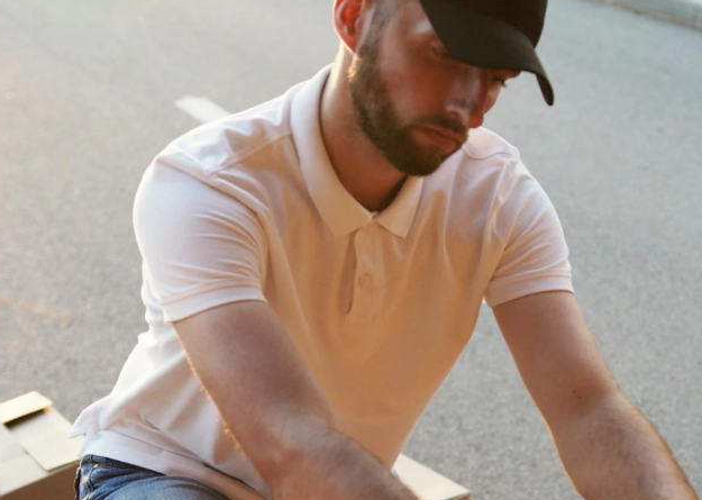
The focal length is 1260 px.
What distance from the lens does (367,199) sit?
195 centimetres

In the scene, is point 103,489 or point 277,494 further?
point 103,489

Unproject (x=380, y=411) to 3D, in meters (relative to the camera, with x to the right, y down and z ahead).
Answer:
(0.05, 0.26, 2.01)

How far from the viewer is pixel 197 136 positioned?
1917mm

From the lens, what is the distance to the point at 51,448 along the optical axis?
2.35 m

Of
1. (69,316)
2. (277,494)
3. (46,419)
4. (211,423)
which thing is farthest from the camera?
(69,316)

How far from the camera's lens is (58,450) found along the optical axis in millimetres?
2343

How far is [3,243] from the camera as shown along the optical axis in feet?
15.3

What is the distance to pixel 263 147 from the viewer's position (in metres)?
1.89

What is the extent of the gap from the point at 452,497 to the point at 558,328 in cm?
59

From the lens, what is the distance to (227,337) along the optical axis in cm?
167

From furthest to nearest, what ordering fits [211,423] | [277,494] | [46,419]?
[46,419], [211,423], [277,494]

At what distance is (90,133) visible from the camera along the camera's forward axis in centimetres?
566

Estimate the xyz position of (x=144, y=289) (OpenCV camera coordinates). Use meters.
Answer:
(-0.32, 0.06, 2.00)

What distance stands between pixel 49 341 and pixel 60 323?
12cm

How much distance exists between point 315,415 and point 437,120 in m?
0.50

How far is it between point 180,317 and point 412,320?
41 cm

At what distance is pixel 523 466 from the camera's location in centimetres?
325

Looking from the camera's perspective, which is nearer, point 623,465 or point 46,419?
point 623,465

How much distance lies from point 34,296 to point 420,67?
9.09ft

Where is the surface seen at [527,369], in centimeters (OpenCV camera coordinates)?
(27, 18, 191)

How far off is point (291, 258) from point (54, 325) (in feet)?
7.85

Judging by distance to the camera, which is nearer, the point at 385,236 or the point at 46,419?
the point at 385,236
